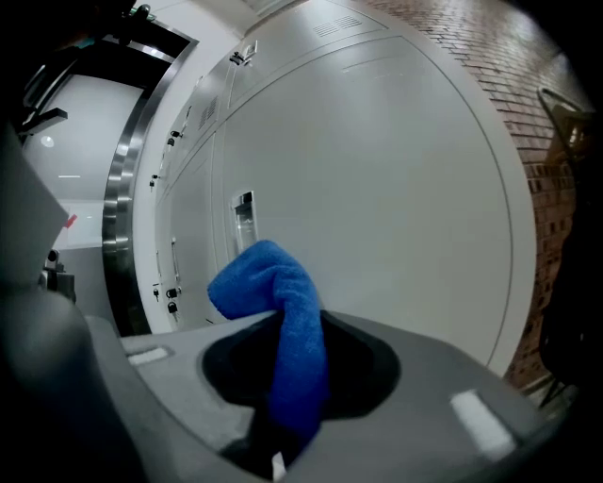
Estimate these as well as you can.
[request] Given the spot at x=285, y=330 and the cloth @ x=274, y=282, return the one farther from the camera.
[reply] The cloth @ x=274, y=282, I'd say.
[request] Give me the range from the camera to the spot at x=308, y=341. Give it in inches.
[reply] 3.1 inches from the camera.
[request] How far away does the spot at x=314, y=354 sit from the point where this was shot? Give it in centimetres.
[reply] Looks like 7.5 centimetres.
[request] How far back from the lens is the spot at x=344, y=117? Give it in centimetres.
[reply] About 9.3 centimetres.
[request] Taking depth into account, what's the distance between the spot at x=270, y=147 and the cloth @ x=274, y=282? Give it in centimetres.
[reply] Straight line: 13.0 centimetres.
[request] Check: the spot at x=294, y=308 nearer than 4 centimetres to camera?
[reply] no
